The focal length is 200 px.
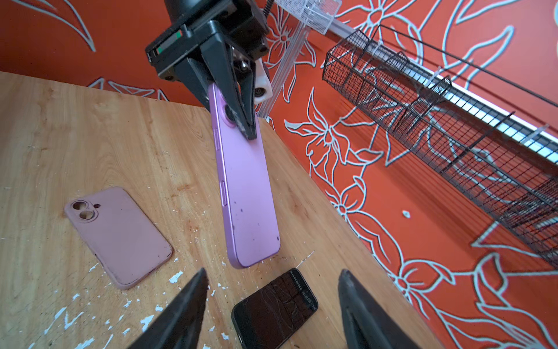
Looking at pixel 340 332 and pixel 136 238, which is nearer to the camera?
pixel 136 238

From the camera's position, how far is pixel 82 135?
1.228ft

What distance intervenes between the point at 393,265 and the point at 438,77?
451mm

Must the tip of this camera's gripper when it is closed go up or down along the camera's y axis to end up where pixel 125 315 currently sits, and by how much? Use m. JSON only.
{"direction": "down", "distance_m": 0.114}

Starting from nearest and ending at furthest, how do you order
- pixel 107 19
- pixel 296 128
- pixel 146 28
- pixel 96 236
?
1. pixel 96 236
2. pixel 107 19
3. pixel 146 28
4. pixel 296 128

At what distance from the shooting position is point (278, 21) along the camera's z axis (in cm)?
65.6

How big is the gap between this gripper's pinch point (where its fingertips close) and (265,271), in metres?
0.293

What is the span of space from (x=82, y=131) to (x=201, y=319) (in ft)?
1.534

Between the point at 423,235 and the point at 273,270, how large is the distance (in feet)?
1.296

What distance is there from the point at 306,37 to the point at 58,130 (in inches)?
29.16

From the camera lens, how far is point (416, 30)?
479 mm

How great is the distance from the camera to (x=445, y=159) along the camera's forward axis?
442 millimetres

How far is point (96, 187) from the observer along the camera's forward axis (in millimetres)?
322

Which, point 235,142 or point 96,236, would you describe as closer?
point 235,142

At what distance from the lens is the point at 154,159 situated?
1.363ft

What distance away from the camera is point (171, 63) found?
0.161m

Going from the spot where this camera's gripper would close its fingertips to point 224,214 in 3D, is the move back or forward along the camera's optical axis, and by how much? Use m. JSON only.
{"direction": "forward", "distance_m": 0.047}

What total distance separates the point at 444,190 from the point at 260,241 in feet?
1.677

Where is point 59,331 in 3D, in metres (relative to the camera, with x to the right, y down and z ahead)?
(-0.221, 0.158, 0.203)

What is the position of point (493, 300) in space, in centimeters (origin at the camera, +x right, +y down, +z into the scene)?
(45.8, 25.6, 40.7)

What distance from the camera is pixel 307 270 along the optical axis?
1.325ft

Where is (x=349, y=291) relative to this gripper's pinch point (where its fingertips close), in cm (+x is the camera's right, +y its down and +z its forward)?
(3.3, -0.3, -1.3)

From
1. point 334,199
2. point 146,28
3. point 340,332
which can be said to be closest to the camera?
point 340,332

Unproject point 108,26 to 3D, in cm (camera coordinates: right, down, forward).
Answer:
(-38.2, -31.1, 45.6)

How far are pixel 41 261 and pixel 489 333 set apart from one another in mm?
782

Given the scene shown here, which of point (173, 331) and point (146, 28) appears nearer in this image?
point (173, 331)

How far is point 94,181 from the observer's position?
1.076 ft
